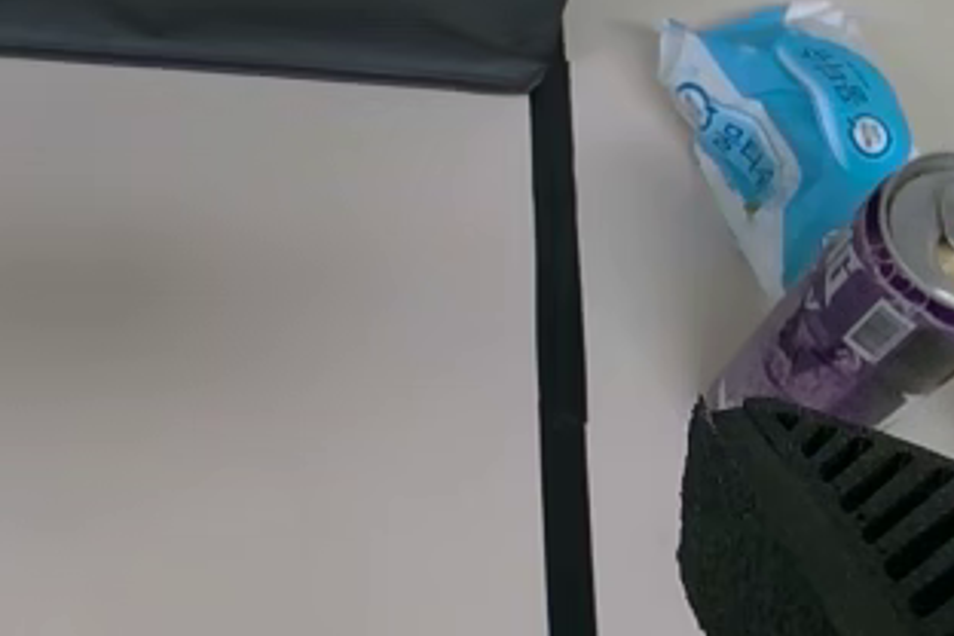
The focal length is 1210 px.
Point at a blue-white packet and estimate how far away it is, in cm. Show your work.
Pixel: (796, 117)
Edge pixels: (704, 167), (881, 78)
Span in pixels = sqrt((881 - 704)^2 + (167 - 78)^2) = 198 px
True span: about 7.8 cm
Depth = focal length * true span / span in pixels = 1210 * 7.8 / 198 = 47.7 cm
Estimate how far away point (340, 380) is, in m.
0.47
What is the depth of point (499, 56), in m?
0.52
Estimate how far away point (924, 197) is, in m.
0.35
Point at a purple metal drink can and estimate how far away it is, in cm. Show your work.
Pixel: (946, 261)
Edge pixels: (827, 252), (950, 375)
Span in pixels = sqrt((950 - 827)^2 + (375 - 252)^2) = 174 px
True span: about 5.1 cm
Depth = focal length * true span / span in pixels = 1210 * 5.1 / 174 = 35.5 cm
